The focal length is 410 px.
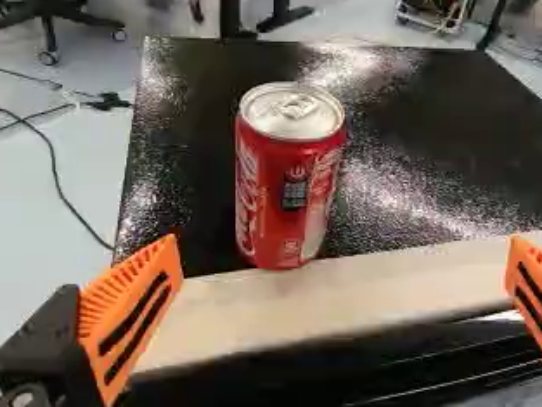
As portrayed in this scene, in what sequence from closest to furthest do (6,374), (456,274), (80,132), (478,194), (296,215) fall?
1. (6,374)
2. (296,215)
3. (456,274)
4. (478,194)
5. (80,132)

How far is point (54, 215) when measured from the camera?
1.338 meters

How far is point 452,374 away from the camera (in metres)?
0.246

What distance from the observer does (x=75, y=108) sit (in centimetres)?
173.2

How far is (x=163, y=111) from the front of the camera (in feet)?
1.335

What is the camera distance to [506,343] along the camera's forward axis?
9.87 inches

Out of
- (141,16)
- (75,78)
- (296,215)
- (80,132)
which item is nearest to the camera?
(296,215)

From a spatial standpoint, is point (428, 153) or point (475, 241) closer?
point (475, 241)

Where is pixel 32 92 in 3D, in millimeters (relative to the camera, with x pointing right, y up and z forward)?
(-934, 449, 1784)

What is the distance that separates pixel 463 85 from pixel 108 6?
8.398 feet

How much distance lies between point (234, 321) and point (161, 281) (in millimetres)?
84

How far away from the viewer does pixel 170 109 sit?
41.0cm

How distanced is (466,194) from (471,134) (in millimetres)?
101

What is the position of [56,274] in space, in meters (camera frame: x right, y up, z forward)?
(-0.541, -0.176, 1.198)

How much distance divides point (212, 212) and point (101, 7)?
102.97 inches

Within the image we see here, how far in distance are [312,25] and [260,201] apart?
270.1cm

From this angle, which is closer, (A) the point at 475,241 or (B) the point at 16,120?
(A) the point at 475,241

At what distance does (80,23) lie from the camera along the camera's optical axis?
2.158 m

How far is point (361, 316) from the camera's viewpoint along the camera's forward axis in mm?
251

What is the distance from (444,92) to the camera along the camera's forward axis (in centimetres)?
46.4

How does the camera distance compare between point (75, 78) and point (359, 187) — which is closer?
point (359, 187)

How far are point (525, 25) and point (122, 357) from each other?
3.721m

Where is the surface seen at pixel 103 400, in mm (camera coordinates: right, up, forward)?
(-49, -58, 140)
